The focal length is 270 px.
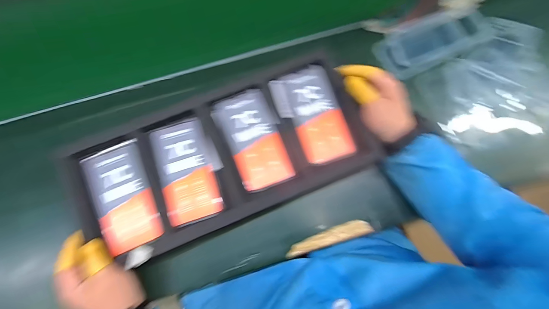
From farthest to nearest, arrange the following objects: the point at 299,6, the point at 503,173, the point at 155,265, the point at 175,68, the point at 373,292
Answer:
the point at 503,173, the point at 175,68, the point at 299,6, the point at 155,265, the point at 373,292

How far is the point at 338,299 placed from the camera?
0.326m

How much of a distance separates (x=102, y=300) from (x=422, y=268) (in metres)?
0.435

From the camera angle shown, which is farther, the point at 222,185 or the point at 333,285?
the point at 222,185

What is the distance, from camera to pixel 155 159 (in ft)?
1.432

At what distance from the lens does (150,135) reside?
43.9 centimetres

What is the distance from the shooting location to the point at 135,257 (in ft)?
1.300

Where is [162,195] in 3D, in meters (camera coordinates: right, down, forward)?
(-0.179, 0.065, 0.427)

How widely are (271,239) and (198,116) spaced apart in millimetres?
250

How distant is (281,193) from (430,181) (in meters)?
0.228

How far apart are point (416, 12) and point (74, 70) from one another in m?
0.819

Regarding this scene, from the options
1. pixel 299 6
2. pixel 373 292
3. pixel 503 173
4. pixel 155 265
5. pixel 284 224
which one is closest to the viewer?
pixel 373 292

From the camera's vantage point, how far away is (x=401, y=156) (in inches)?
16.64

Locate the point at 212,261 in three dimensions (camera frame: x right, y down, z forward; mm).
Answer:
(-105, 182, 457)

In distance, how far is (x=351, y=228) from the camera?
46.3cm

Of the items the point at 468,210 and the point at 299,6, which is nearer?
the point at 468,210

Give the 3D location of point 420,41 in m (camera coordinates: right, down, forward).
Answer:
(0.300, -0.232, 0.552)

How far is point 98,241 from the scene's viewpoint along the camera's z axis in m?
0.403

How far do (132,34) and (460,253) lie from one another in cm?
91.3

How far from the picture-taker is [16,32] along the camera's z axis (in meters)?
0.620

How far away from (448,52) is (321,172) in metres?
0.383

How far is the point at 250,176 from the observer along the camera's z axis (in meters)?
0.432

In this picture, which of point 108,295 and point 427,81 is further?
point 427,81
